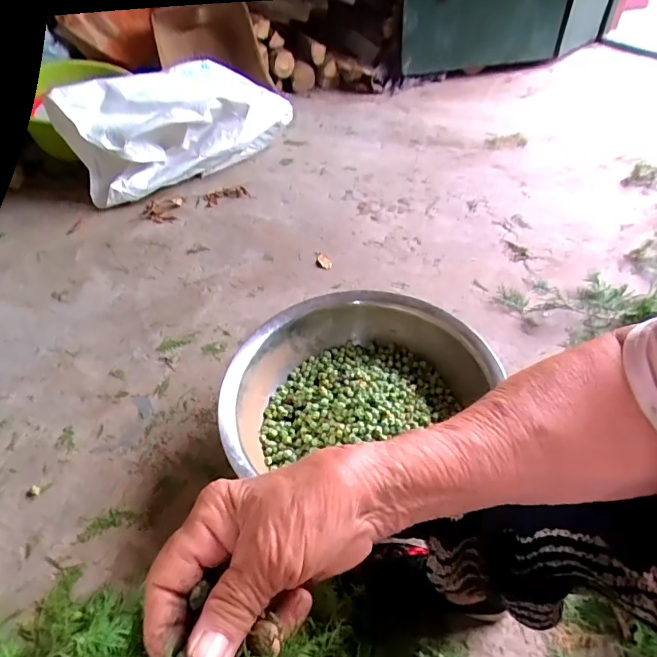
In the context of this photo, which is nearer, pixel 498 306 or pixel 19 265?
pixel 498 306

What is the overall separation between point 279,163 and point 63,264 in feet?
2.488

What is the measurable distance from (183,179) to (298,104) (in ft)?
2.324

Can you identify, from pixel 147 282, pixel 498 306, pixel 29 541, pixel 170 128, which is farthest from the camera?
pixel 170 128

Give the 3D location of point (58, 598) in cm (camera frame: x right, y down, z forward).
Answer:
(-40.2, 40.2, 66.1)

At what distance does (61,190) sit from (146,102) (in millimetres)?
435

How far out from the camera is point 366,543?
224 millimetres

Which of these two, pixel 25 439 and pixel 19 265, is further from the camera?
pixel 19 265

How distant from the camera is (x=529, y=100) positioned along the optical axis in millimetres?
1898

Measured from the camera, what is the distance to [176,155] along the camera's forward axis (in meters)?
1.409

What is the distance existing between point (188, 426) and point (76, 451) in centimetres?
20.2

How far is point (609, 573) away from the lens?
32.4cm

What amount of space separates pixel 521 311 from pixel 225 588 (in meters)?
0.943

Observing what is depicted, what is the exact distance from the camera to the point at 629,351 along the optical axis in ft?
0.862

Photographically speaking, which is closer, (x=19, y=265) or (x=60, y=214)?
(x=19, y=265)

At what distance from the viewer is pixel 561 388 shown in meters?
0.258

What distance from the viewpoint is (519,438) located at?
0.244 metres

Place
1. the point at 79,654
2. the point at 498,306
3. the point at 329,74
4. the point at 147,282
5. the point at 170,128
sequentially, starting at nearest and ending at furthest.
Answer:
the point at 79,654 < the point at 498,306 < the point at 147,282 < the point at 170,128 < the point at 329,74

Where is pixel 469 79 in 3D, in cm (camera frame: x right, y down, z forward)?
(61.4, -108.2, 193.4)

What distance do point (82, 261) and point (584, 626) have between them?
51.13 inches

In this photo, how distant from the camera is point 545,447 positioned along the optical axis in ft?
0.797

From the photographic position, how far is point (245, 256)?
1195 mm

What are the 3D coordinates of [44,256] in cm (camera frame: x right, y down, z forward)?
(-77.6, -19.8, 121.7)
